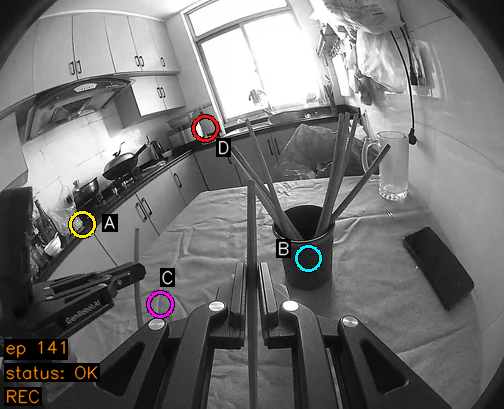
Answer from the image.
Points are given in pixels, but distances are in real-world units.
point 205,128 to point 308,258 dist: 217.1 cm.
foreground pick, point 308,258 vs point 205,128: Point 308,258.
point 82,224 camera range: 77.5 cm.
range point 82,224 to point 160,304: 89.4 cm.
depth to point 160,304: 30.7 cm.
